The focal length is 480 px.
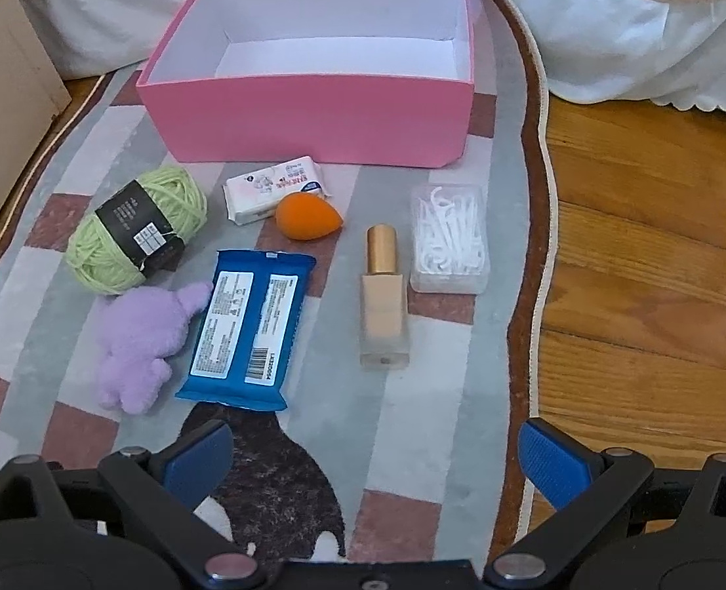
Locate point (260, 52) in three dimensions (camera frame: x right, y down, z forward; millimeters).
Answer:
(-121, -287, 518)

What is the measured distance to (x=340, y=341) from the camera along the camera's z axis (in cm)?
36.4

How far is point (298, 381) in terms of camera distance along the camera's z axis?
35.1cm

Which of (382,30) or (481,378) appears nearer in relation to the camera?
(481,378)

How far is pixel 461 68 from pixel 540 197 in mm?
141

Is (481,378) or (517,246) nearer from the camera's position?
(481,378)

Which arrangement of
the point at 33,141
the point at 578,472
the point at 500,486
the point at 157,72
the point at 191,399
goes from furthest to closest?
the point at 33,141, the point at 157,72, the point at 191,399, the point at 500,486, the point at 578,472

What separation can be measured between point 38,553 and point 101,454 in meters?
0.33

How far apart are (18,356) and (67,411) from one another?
8.5cm

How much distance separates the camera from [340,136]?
1.318 ft

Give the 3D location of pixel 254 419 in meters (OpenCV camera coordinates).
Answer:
(-0.079, 0.089, 0.338)

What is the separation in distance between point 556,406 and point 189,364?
0.28 m

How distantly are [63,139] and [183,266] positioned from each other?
0.919ft

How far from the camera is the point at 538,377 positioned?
1.149 ft

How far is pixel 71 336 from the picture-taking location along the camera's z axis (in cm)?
37.2

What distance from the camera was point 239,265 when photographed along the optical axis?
0.38 metres

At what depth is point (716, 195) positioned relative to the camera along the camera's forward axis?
1.405 ft

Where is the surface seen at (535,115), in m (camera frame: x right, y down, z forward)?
(0.177, -0.188, 0.462)

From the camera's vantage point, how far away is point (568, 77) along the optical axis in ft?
1.52

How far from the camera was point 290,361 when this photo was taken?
0.36m

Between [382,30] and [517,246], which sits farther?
[382,30]

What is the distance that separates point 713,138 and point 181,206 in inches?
23.39

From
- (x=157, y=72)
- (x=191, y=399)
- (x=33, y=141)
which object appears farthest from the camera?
(x=33, y=141)
